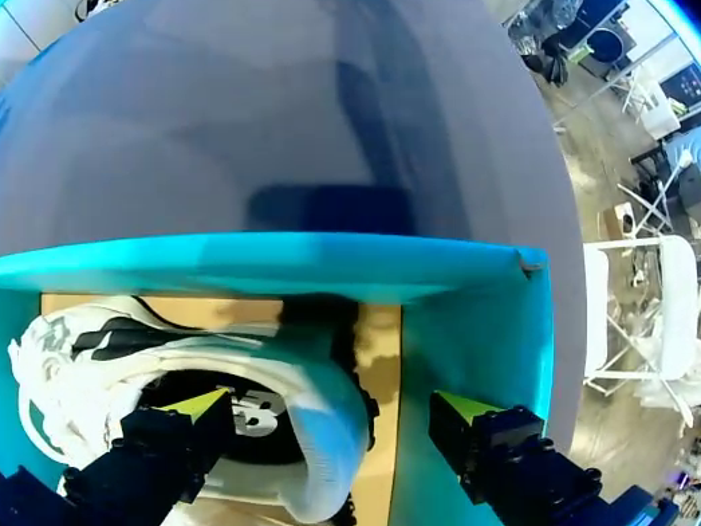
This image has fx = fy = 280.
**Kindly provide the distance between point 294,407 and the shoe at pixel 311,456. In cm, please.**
2.0 cm

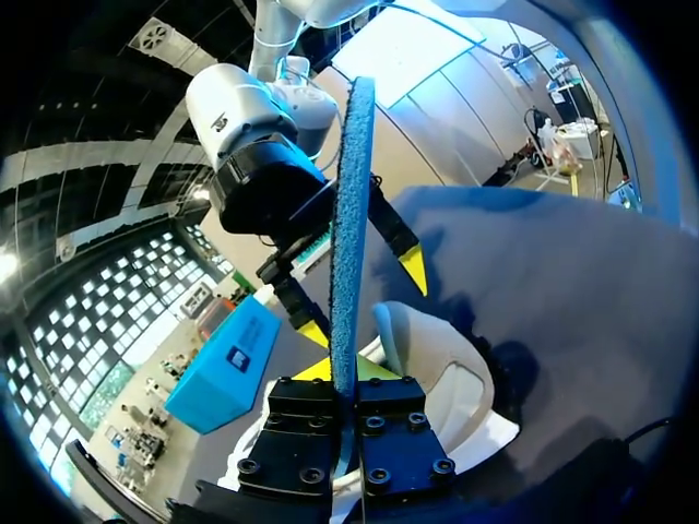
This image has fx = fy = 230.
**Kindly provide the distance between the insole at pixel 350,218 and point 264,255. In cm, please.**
252.0 cm

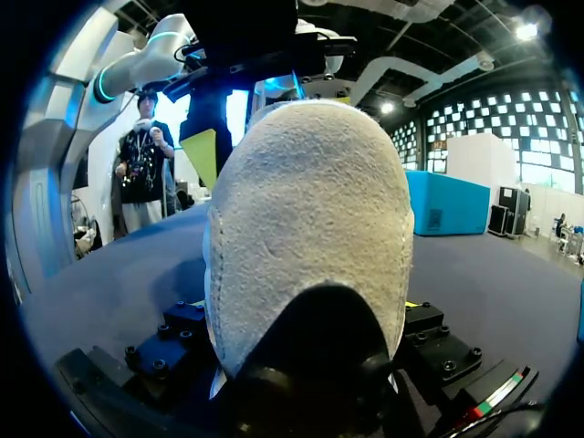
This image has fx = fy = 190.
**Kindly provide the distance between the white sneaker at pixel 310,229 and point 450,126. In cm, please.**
668.6 cm

